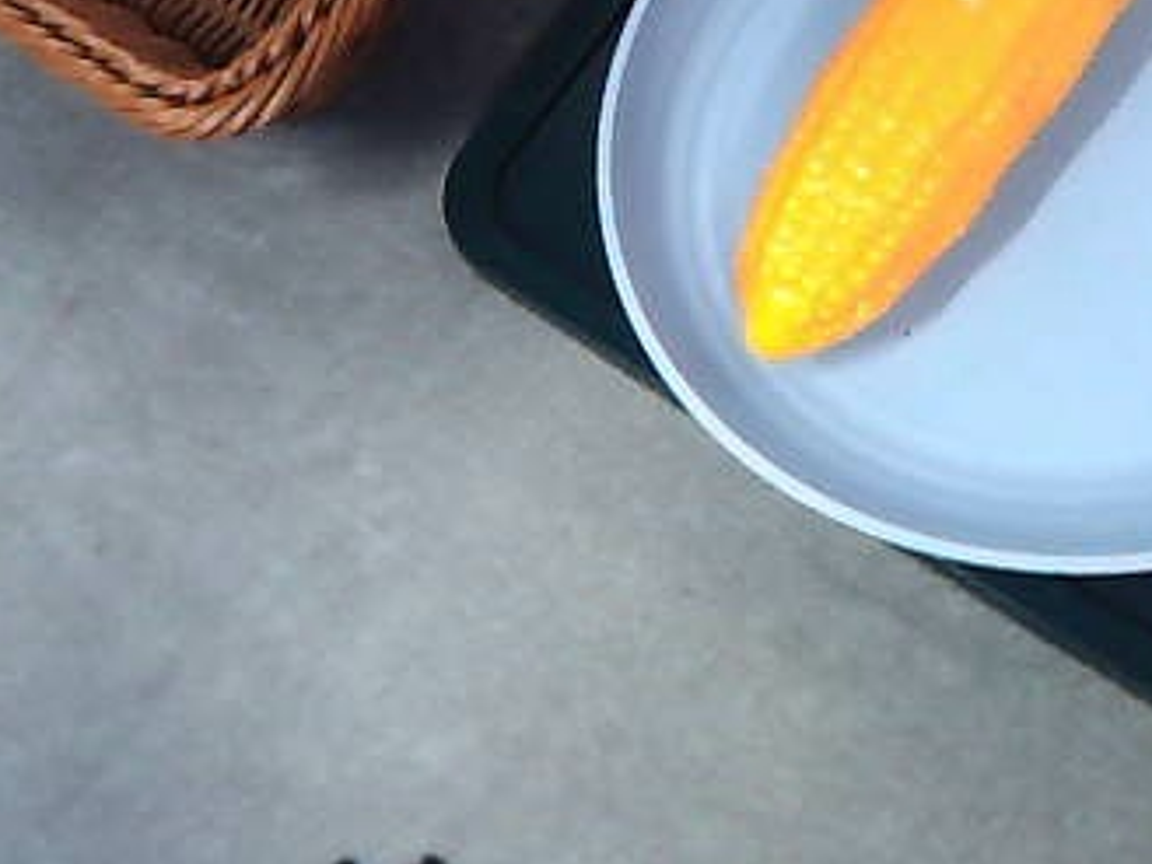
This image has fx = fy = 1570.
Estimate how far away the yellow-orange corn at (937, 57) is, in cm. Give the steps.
Physical size ≈ 4.2 cm
Endpoints: (866, 10), (1037, 125)
Apparent size = √((1037 − 866)² + (125 − 10)²) = 206 px
Depth = focal length × physical size / apparent size = 1570 × 4.2 / 206 = 32.0 cm
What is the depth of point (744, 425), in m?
0.341
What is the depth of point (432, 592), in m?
0.374
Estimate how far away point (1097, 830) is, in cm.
31.4
